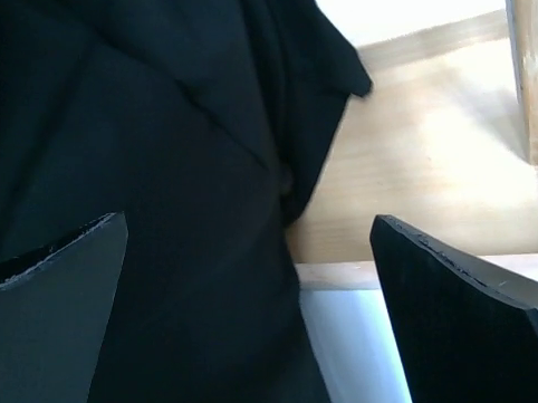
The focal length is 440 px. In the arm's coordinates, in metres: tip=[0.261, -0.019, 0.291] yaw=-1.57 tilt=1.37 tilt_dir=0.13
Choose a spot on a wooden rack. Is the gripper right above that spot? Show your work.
Wooden rack: pixel (471, 143)
Where the gripper would land: (430, 308)
Error right in the image: about 0.059 m
Error up in the image: about 0.133 m
Image right, in the arm's axes = (cos(yaw), sin(yaw)) = (cos(-1.57), sin(-1.57)) = (0.001, -1.000)
Image up, in the arm's axes = (-sin(yaw), cos(yaw)) = (1.000, 0.001)
Move = error right * image right + error up * image up = 0.059 * (0.001, -1.000) + 0.133 * (1.000, 0.001) = (0.133, -0.059) m
Goal = tip + move = (0.261, -0.019) + (0.133, -0.059) = (0.394, -0.078) m
Length of the move = sqrt(0.133^2 + (-0.059)^2) = 0.145 m
Lined up (within 0.02 m)? 0.145 >= 0.02, so no
